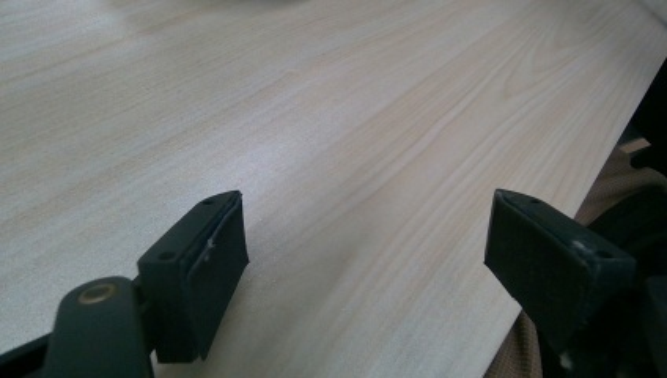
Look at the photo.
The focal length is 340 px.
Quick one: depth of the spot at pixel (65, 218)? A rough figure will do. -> About 11cm from the camera.
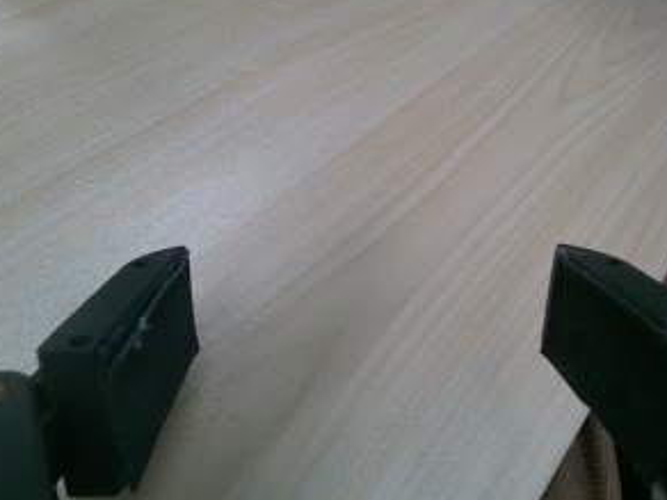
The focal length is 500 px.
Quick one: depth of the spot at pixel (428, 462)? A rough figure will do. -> About 13cm from the camera.
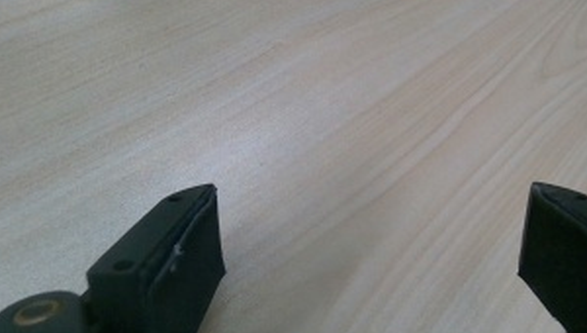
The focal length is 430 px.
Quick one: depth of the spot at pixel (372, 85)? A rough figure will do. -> About 16cm from the camera.
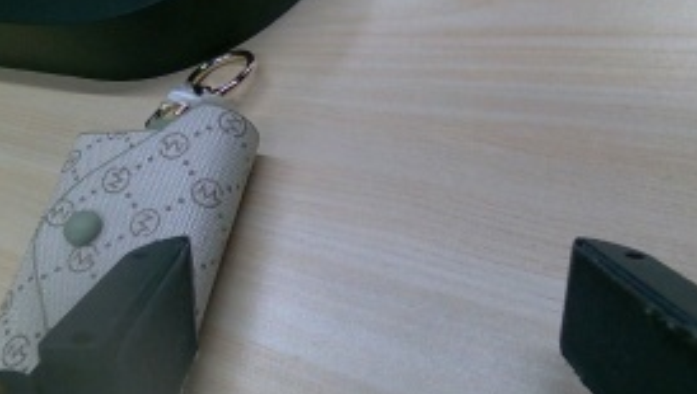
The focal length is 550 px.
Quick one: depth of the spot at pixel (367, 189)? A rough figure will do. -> About 16cm from the camera.
